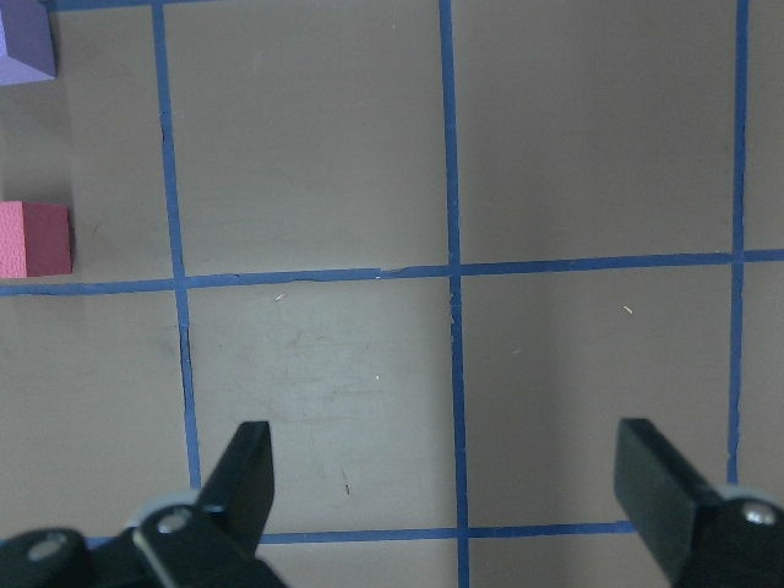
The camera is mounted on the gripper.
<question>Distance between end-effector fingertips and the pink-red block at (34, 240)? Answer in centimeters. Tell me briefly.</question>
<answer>The straight-line distance between the gripper tips and the pink-red block at (34, 240) is 43.5cm.</answer>
